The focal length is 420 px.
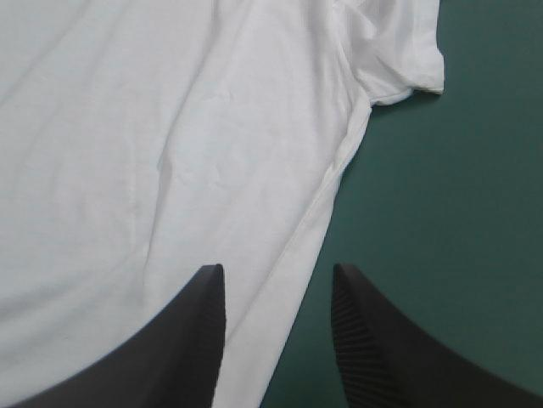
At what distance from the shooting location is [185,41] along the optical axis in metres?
0.37

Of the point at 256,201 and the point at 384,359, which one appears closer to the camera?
the point at 384,359

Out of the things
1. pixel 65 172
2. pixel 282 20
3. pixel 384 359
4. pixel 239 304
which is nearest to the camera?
pixel 384 359

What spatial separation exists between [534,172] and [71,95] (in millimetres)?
362

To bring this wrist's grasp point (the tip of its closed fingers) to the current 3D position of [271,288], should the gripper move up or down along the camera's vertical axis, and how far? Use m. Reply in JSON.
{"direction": "down", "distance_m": 0.035}

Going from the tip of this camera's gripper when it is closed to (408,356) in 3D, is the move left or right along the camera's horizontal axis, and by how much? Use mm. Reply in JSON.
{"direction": "right", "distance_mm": 23}

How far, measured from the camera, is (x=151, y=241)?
0.955 feet

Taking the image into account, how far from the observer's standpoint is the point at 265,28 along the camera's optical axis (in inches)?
14.71

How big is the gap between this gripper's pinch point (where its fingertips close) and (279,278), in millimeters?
154

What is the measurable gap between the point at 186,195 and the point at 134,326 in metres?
0.09

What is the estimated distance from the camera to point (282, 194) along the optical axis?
303 mm

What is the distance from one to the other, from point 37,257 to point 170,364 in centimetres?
26.1

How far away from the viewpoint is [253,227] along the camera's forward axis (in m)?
0.29

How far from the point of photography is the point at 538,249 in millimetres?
278

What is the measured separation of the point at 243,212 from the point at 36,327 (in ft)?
0.49

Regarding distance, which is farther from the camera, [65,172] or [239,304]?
[65,172]

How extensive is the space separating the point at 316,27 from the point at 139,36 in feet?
0.52

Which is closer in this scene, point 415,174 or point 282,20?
point 415,174

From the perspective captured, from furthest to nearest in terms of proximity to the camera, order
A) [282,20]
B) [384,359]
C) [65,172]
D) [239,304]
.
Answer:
[282,20] → [65,172] → [239,304] → [384,359]

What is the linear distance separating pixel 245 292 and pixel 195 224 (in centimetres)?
6.0

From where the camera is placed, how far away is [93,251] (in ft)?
0.95

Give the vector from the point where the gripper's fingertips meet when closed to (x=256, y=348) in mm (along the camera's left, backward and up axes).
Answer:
(10, -132, -67)

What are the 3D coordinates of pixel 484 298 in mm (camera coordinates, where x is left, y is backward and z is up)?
(-134, -266, -72)

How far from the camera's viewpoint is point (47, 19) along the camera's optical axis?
38.9cm

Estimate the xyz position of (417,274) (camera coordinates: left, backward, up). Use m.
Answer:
(-0.096, -0.275, -0.059)

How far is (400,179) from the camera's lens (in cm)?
30.5

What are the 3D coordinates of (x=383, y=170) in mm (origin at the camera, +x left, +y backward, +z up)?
(-84, -309, 10)
